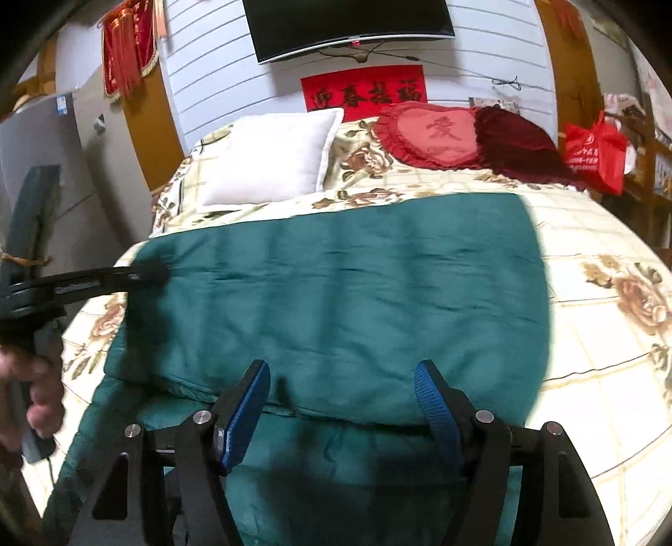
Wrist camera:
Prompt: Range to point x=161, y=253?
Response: 20.0 cm

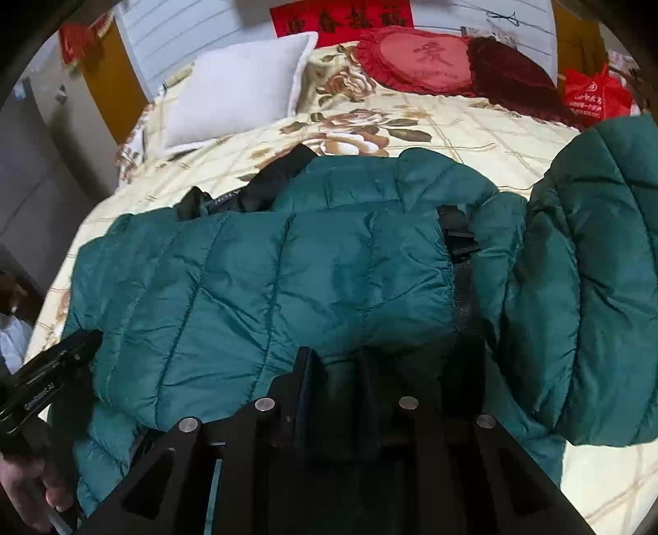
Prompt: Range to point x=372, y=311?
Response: 11.7 cm

